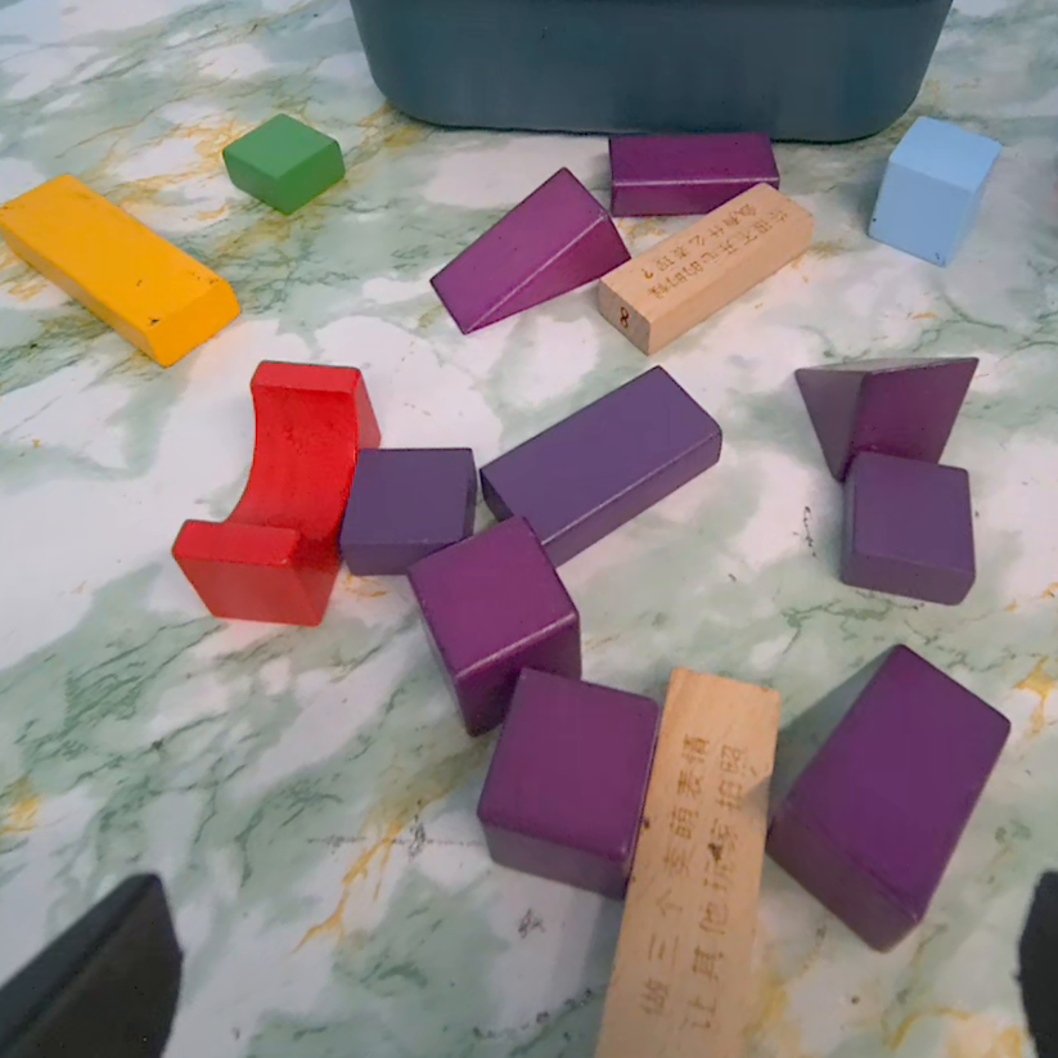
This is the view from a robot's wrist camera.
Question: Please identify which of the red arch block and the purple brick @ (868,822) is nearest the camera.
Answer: The purple brick

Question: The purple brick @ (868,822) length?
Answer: 5.5cm

